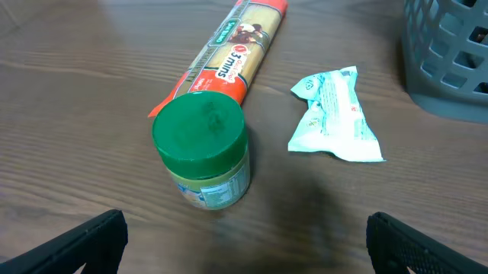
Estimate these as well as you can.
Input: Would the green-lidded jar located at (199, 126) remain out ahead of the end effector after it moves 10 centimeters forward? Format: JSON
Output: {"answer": false}
